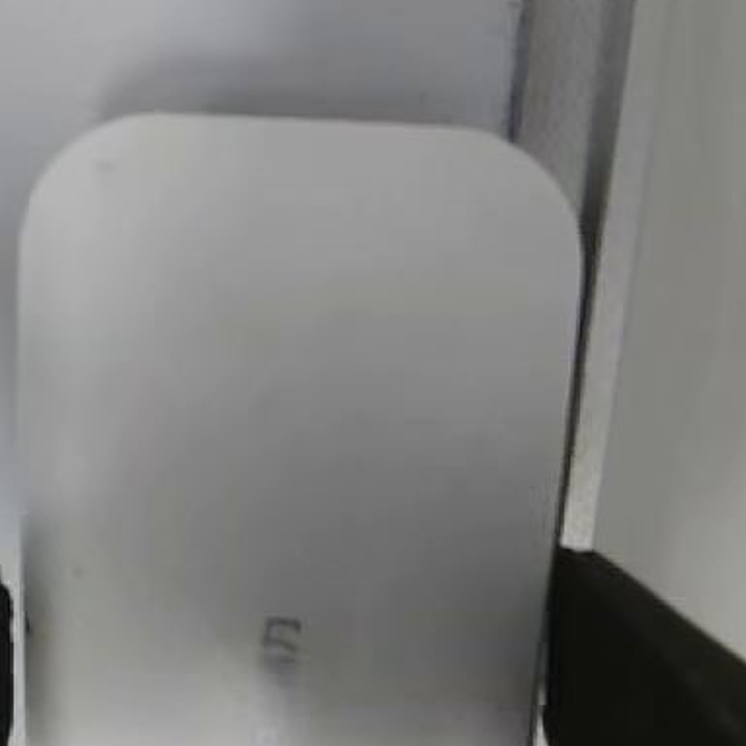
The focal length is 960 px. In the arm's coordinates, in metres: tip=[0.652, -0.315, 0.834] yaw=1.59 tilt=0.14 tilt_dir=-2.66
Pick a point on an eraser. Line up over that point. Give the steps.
Eraser: at (299, 414)
Spot straight below the gripper: (274, 620)
Gap right in the picture ≈ 0.004 m
Gap up in the picture ≈ 0.029 m
Picture right, in the arm's axes = (cos(yaw), sin(yaw)) = (cos(1.59), sin(1.59)) = (-0.019, 1.000)
Picture up, in the arm's axes = (-sin(yaw), cos(yaw)) = (-1.000, -0.019)
Move = gap right × picture right + gap up × picture up = 0.004 × (-0.019, 1.000) + 0.029 × (-1.000, -0.019) = (-0.029, 0.003) m
New position = tip + move = (0.652, -0.315) + (-0.029, 0.003) = (0.623, -0.312) m
Length of the move = √((-0.029)² + 0.003²) = 0.029 m
Lined up before moving (within 0.02 m)? 0.029 ≥ 0.02, so no
